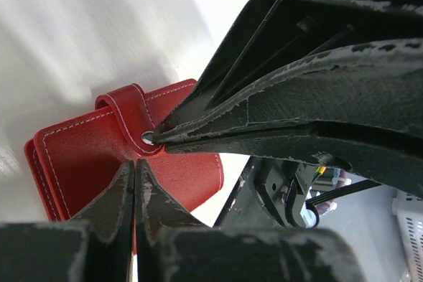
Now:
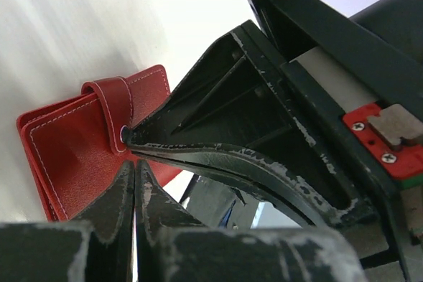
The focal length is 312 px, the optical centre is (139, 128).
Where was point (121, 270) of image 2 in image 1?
on the gripper
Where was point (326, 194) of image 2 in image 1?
moved
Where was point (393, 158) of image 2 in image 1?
out of view
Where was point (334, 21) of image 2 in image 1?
moved
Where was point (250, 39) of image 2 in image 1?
moved
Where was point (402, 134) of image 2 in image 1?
out of view
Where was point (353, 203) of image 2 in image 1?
moved
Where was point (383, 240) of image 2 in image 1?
moved
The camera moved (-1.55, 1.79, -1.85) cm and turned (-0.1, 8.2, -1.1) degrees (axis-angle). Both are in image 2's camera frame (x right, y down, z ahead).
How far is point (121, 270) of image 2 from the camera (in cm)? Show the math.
Match in image 1: it moves with the camera, so can't triangulate
Estimated depth: about 5.1 cm
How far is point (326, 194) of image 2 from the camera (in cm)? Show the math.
Match in image 1: it moved, so can't triangulate
Estimated depth: about 8.4 cm
